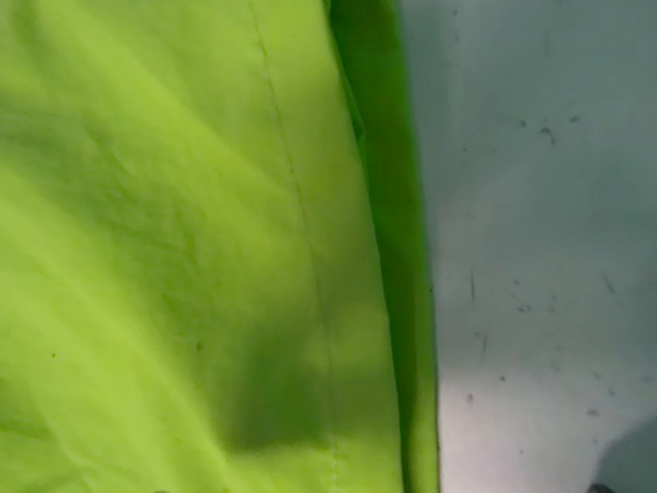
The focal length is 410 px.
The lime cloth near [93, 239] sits 0.120 m from the camera.
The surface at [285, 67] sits 0.102 m from the camera.
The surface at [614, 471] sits 0.085 m from the camera.
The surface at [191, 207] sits 0.114 m from the camera.
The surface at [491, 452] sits 0.099 m from the camera.
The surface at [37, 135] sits 0.122 m from the camera.
